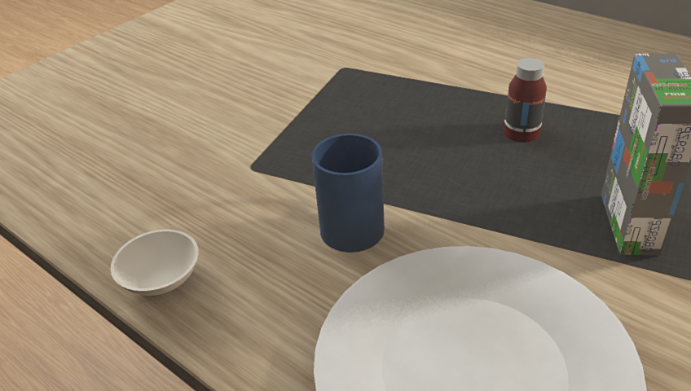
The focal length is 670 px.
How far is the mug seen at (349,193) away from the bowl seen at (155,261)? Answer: 21 centimeters
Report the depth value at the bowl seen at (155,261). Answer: 67 centimeters
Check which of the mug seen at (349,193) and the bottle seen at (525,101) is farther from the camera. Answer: the bottle
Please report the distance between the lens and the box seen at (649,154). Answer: 57 centimeters
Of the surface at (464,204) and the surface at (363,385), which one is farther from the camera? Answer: the surface at (464,204)
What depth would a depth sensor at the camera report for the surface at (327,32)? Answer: 107 centimeters
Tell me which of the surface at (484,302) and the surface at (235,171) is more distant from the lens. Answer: the surface at (235,171)
